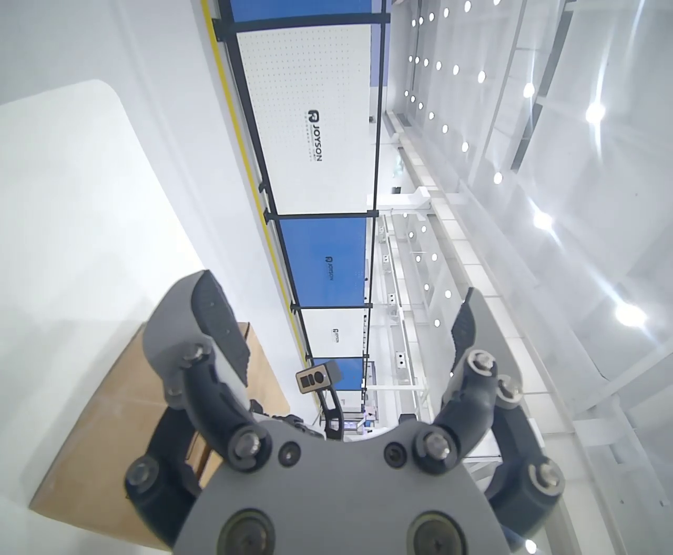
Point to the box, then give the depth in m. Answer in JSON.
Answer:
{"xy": [105, 410], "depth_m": 0.266}

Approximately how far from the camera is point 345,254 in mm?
2977

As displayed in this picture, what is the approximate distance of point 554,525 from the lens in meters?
4.112

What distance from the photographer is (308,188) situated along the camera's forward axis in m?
2.445

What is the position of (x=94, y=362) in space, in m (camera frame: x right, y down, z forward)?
(-0.301, 0.103, 0.286)

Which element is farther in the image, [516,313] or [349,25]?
[516,313]

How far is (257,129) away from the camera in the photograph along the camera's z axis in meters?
2.087

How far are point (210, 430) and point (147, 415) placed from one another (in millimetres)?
288

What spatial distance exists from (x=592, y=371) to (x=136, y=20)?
7.344m

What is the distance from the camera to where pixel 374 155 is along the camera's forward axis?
221.0 centimetres

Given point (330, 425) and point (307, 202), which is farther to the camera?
point (307, 202)

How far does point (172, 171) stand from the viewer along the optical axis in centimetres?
128.1

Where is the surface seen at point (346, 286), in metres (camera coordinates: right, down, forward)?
(0.048, 0.119, 3.335)

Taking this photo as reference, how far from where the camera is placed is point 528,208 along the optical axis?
18.642ft

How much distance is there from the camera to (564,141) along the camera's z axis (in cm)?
462.6

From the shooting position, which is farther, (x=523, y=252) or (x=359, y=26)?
(x=523, y=252)

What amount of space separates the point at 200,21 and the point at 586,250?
20.744 ft

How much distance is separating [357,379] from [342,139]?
4342 millimetres
